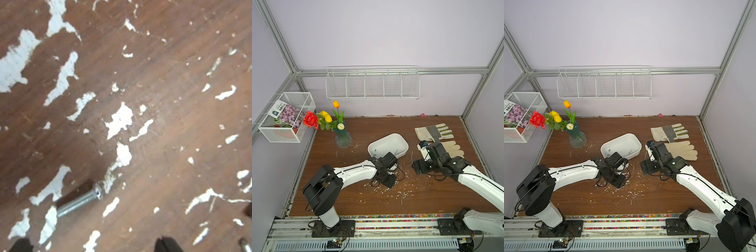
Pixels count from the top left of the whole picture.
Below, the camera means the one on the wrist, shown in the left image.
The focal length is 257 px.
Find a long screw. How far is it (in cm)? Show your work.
Pixel: (78, 200)
Opposite edges: (58, 217), (101, 189)
Apparent size = √((101 - 58)² + (217 - 189)²) = 51 px
True size ≈ 2.3 cm
Depth = focal length × true size / apparent size = 257 × 2.3 / 51 = 11.6 cm
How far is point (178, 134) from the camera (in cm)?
12.5
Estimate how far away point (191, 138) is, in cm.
12.7
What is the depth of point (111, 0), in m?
0.105
